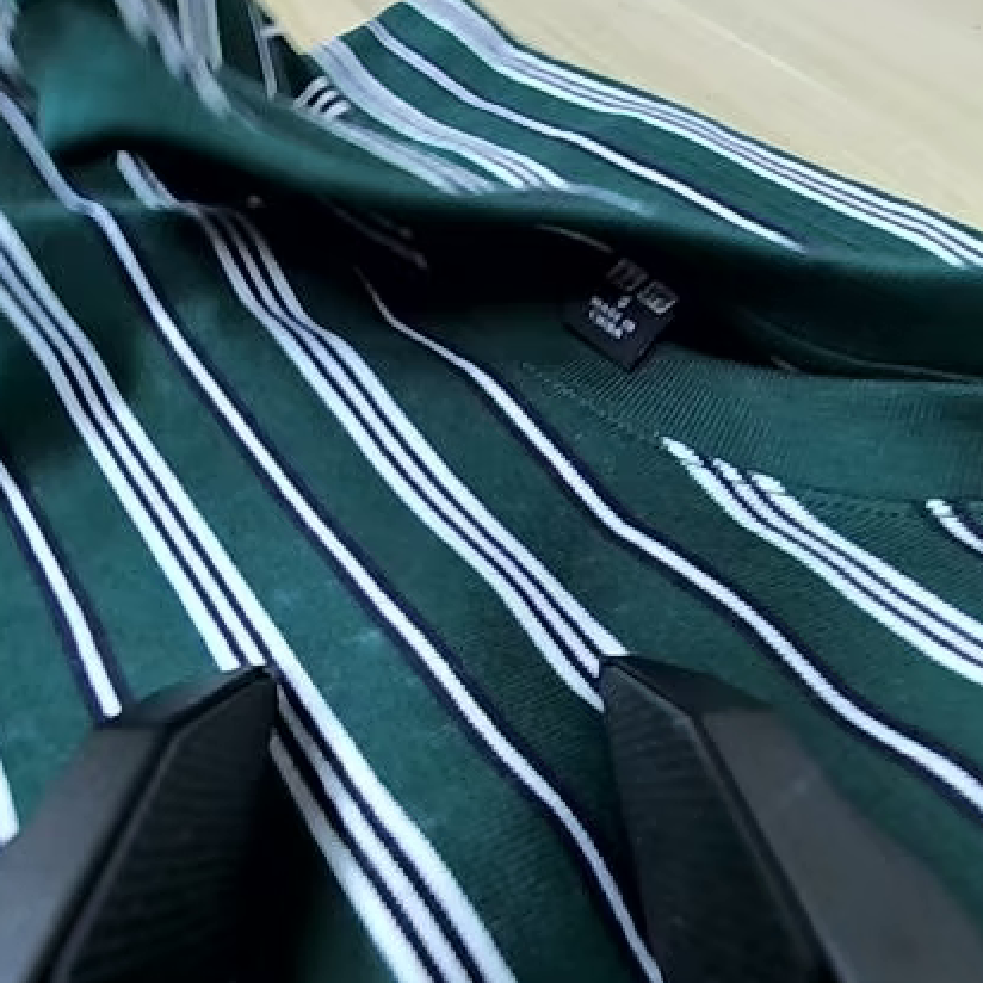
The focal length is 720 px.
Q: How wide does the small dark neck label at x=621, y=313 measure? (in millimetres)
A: 15 mm
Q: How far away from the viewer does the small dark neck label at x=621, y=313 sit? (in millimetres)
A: 134 mm
